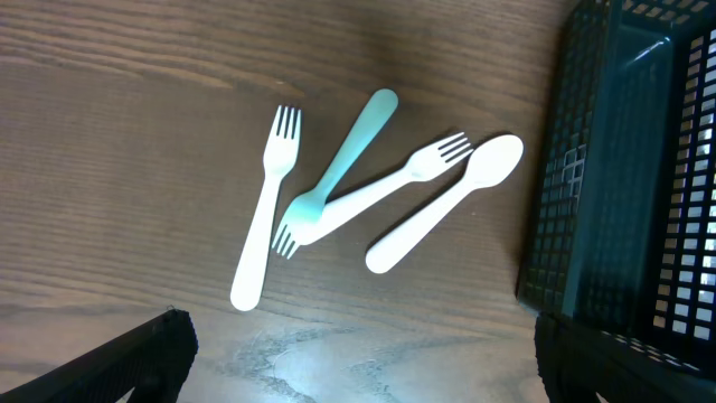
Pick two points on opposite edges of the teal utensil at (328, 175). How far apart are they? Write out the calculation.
True span ≈ 16.1 cm
Edge pixels: (277, 250), (389, 89)
Span in the image = √((389 − 277)² + (250 − 89)²) = 196 px
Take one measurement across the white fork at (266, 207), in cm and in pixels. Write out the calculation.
True span ≈ 16.6 cm
Edge pixels: (239, 310), (293, 108)
Span in the image = √((293 − 239)² + (310 − 108)²) = 209 px
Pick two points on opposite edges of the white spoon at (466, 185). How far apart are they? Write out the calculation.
True span ≈ 16.3 cm
Edge pixels: (374, 272), (518, 138)
Span in the image = √((518 − 374)² + (272 − 138)²) = 197 px
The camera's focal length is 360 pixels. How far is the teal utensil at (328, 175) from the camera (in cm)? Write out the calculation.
Distance = focal length × true span ÷ span in the image = 360 × 16.1 ÷ 196 = 29.6 cm
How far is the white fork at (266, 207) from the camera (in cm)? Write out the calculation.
Distance = focal length × true span ÷ span in the image = 360 × 16.6 ÷ 209 = 28.6 cm
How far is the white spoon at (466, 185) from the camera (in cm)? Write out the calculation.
Distance = focal length × true span ÷ span in the image = 360 × 16.3 ÷ 197 = 29.8 cm
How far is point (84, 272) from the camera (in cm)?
27.8
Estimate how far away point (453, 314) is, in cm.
29.2
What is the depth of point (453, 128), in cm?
30.7
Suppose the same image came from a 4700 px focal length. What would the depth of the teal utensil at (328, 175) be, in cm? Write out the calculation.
Distance = focal length × true span ÷ span in the image = 4700 × 16.1 ÷ 196 = 386.1 cm
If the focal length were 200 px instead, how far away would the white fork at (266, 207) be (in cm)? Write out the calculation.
Distance = focal length × true span ÷ span in the image = 200 × 16.6 ÷ 209 = 15.9 cm
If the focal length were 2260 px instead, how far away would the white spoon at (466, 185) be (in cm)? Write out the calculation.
Distance = focal length × true span ÷ span in the image = 2260 × 16.3 ÷ 197 = 187.0 cm
